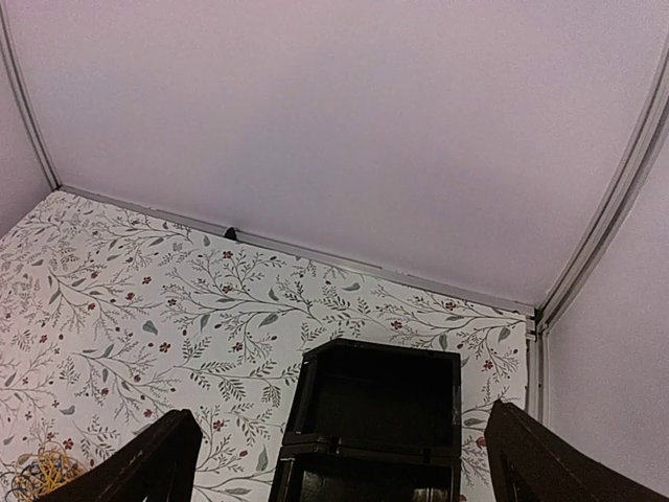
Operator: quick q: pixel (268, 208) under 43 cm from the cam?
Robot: no
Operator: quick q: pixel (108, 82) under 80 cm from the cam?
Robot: yes
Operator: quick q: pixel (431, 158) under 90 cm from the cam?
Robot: yes
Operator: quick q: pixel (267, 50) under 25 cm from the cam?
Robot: no
